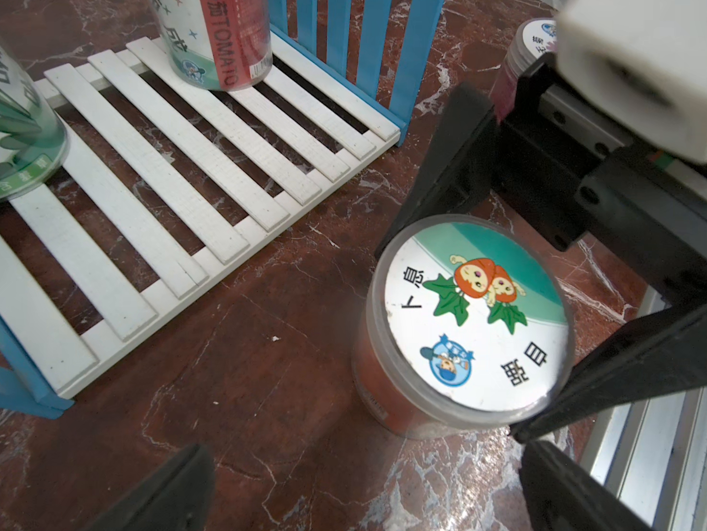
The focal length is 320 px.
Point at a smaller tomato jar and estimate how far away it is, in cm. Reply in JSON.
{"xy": [465, 350], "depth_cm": 11.8}
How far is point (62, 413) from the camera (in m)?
0.163
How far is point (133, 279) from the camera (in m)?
0.194
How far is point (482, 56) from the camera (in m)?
0.382
